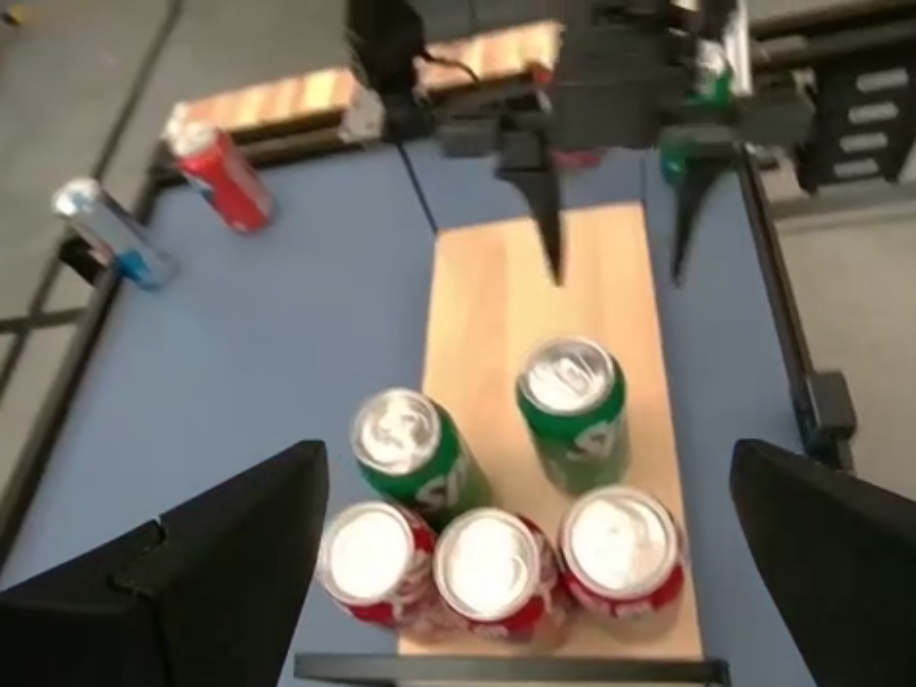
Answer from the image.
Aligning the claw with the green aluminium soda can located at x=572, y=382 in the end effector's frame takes 45 mm to the right and 78 mm down.
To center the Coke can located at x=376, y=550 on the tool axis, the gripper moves 61 mm to the left and 154 mm down.
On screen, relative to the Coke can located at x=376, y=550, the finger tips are higher.
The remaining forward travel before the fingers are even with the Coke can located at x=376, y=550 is 183 mm.
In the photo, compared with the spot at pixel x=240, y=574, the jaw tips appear higher.
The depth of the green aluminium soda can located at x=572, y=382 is 355 mm.
